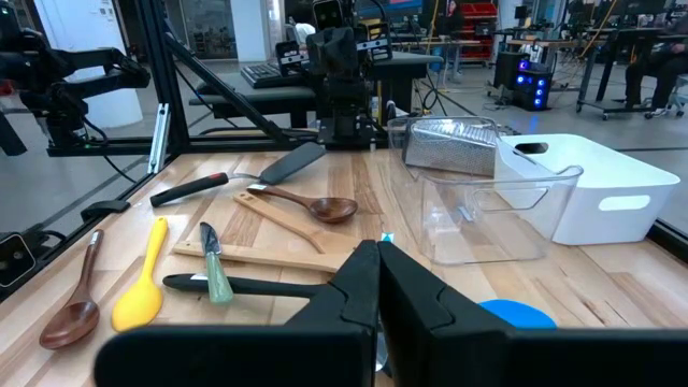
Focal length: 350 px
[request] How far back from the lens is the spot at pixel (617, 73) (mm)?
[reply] I'd estimate 4800 millimetres.
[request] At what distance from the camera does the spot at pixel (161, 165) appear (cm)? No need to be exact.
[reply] I'd estimate 68 centimetres.
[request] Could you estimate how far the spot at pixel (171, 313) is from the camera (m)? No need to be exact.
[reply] The depth is 0.33 metres.
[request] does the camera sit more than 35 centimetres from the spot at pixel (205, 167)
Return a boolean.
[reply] true
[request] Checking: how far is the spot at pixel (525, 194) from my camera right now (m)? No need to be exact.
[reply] Its depth is about 0.35 metres.
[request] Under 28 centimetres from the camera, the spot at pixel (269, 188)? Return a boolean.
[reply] false
